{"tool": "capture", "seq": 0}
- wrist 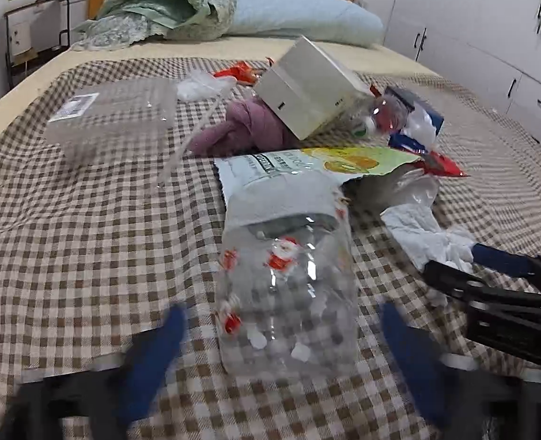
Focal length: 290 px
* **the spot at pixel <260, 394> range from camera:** 12.5 centimeters
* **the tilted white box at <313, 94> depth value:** 22.9 centimeters
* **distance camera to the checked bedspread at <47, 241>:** 17.3 centimeters
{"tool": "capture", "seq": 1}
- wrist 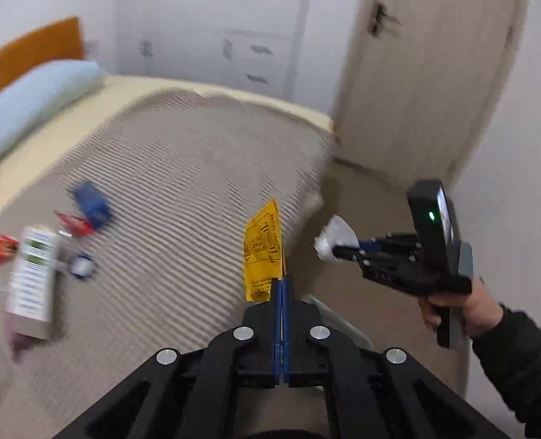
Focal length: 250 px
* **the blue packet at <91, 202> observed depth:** 42.4 centimeters
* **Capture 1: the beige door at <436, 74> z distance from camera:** 92.6 centimeters
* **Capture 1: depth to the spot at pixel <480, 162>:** 101.9 centimeters
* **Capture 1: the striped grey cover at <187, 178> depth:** 58.2 centimeters
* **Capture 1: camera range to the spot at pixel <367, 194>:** 136.7 centimeters
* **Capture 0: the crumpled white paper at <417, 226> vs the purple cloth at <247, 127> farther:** the purple cloth
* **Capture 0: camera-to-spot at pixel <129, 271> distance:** 16.9 centimeters
